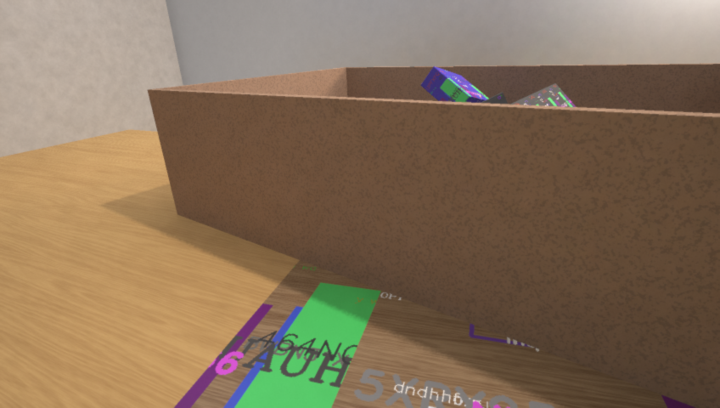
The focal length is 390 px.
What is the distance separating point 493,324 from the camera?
297 millimetres

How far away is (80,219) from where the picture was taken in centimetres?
54.8

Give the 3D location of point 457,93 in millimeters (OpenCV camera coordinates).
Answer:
(125, -142, 501)

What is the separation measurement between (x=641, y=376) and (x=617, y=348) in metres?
0.021

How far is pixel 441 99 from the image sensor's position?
1.687 ft

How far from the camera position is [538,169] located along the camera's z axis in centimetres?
24.1

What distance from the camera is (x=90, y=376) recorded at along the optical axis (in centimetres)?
27.7

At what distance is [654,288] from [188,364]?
12.13 inches

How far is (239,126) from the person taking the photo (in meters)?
0.402

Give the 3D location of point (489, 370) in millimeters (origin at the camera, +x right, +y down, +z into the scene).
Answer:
(88, 113, 266)

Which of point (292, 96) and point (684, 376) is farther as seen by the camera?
point (292, 96)

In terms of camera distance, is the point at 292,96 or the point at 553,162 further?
the point at 292,96

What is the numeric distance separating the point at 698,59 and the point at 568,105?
2447mm

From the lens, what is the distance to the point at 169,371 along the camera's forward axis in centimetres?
27.8

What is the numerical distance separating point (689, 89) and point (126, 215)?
29.88 inches

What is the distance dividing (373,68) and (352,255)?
1.565 feet

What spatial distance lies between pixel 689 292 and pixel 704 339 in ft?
0.096

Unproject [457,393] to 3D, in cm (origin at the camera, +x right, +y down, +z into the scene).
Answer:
(6.2, 12.1, 25.0)

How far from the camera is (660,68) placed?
1.604ft

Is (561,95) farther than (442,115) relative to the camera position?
Yes

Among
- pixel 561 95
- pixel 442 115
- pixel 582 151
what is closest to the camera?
pixel 582 151

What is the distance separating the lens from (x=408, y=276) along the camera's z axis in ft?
1.090

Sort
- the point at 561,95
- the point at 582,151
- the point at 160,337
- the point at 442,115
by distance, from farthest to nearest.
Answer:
the point at 561,95 > the point at 160,337 > the point at 442,115 > the point at 582,151
